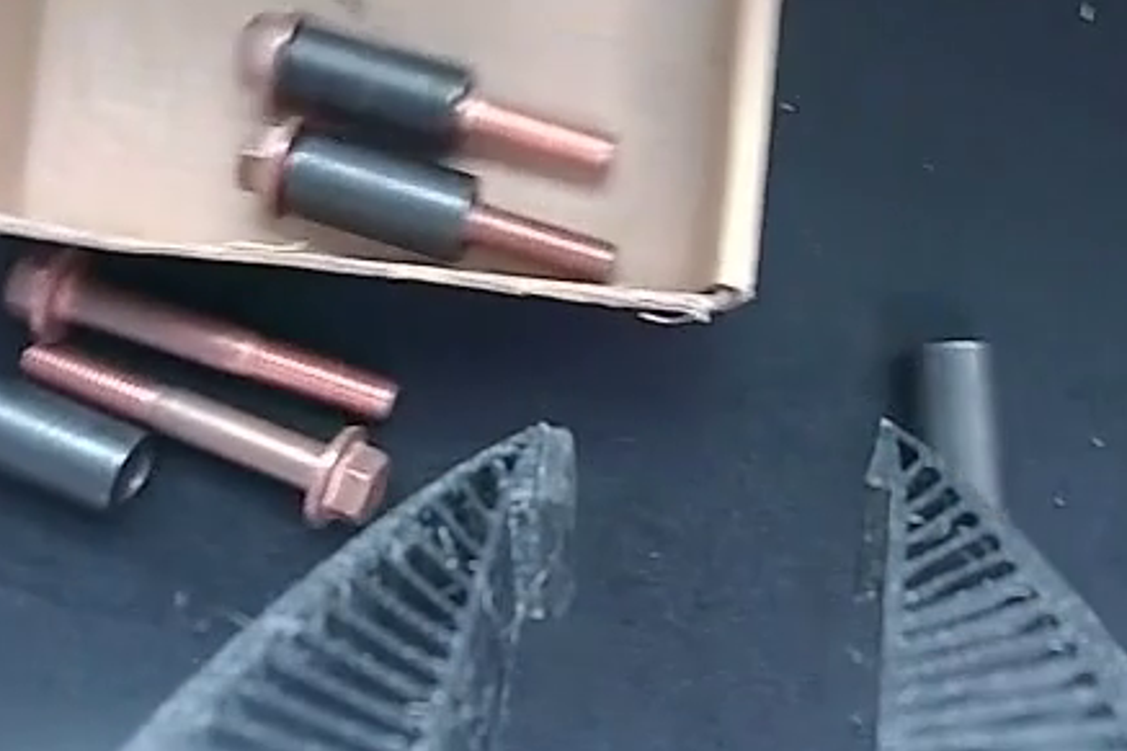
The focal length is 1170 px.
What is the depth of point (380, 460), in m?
0.24
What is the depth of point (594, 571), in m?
0.24
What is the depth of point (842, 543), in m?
0.24
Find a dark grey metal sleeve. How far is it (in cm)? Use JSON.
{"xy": [6, 424], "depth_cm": 23.8}
